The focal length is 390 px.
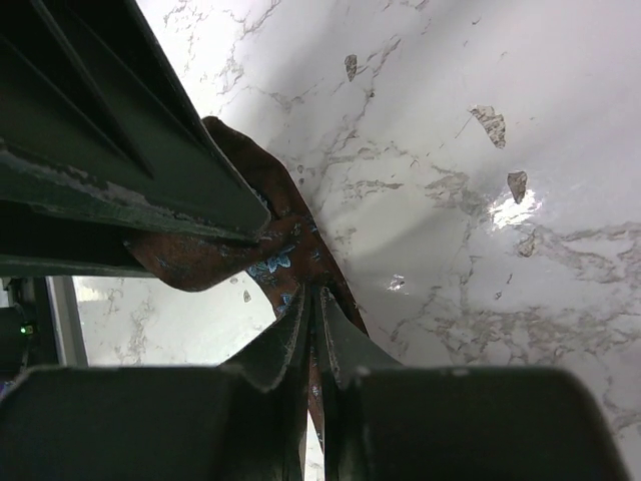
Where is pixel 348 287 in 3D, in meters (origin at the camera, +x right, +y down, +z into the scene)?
(0.011, 0.017, 0.150)

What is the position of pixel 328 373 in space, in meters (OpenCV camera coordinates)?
(0.002, 0.024, 0.072)

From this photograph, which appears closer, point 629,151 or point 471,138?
point 629,151

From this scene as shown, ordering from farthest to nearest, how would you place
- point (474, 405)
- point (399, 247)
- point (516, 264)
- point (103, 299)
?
point (103, 299) > point (399, 247) > point (516, 264) > point (474, 405)

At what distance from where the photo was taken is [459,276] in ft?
0.409

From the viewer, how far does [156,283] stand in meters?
0.235

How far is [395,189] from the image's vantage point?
140mm

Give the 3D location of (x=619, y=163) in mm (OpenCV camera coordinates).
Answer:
(78, -20, 101)

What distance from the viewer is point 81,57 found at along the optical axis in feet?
0.287

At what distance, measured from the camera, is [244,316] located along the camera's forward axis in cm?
18.6

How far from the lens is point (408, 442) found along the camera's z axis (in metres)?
0.030

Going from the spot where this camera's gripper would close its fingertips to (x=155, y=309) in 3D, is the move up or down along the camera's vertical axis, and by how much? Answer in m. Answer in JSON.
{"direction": "down", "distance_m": 0.020}

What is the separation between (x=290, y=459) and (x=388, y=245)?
0.089 meters

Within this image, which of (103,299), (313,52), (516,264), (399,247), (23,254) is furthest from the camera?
(103,299)

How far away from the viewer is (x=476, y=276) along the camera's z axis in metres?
0.122

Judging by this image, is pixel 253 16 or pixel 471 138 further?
pixel 253 16

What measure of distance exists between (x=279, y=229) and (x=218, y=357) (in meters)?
0.085

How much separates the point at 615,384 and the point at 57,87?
0.488 feet

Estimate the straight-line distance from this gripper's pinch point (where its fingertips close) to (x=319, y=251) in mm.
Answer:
18

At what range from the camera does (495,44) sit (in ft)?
0.396

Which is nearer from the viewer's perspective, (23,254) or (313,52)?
(23,254)

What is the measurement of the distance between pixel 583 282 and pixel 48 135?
131 mm

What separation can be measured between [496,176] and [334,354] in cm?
7.6

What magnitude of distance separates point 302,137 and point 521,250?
97 millimetres

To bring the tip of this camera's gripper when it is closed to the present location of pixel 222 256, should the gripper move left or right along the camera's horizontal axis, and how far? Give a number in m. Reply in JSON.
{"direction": "left", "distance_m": 0.024}

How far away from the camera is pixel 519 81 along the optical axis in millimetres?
116

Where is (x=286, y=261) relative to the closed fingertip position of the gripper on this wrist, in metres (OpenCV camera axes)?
(-0.010, -0.013, 0.004)
